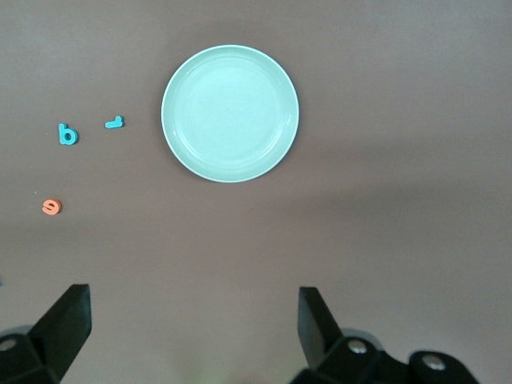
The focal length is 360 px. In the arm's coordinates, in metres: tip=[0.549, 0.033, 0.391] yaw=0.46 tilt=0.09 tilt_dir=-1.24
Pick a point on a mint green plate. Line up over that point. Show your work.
Mint green plate: pixel (230, 113)
Going straight down, the gripper lands at: (214, 152)
Error right in the picture ≈ 0.025 m
Error up in the picture ≈ 0.059 m
Picture right, in the arm's axes = (cos(yaw), sin(yaw)) = (cos(0.46), sin(0.46)) = (0.896, 0.444)
Picture up, in the arm's axes = (-sin(yaw), cos(yaw)) = (-0.444, 0.896)
Move = error right × picture right + error up × picture up = 0.025 × (0.896, 0.444) + 0.059 × (-0.444, 0.896) = (-0.004, 0.064) m
Goal = tip + move = (0.549, 0.033) + (-0.004, 0.064) = (0.545, 0.097) m
Length of the move = √((-0.004)² + 0.064²) = 0.064 m
Already lined up (within 0.02 m)? 0.064 ≥ 0.02, so no
